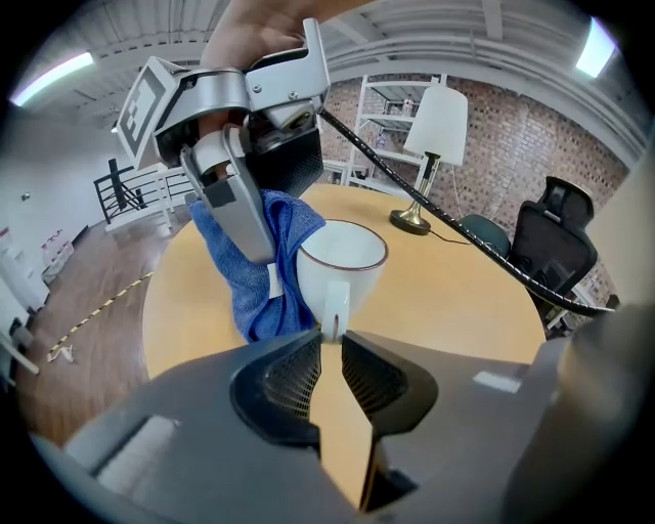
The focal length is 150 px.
I want to know how far pixel (460, 160) is from the camera.
A. 26.4 cm
B. 15.5 cm
Answer:
A. 26.4 cm
Which sits closer to the camera, pixel (271, 255) or pixel (444, 314), in this frame?
A. pixel (444, 314)
B. pixel (271, 255)
Answer:
B. pixel (271, 255)
checking depth order, pixel (293, 143) or pixel (372, 126) nearer the camera?
A. pixel (293, 143)
B. pixel (372, 126)
Answer:
A. pixel (293, 143)
please estimate depth for pixel (228, 231)
A. 9.5 cm
B. 20.7 cm
C. 96.7 cm
D. 44.7 cm
Answer:
A. 9.5 cm
How far is pixel (433, 312) from where the picture was taken?
A. 18.9 cm
B. 9.0 cm
Answer:
A. 18.9 cm
what's the real distance pixel (433, 312) to pixel (372, 126)
A. 149.9 cm
B. 275.7 cm
C. 507.0 cm
D. 932.6 cm
Answer:
B. 275.7 cm
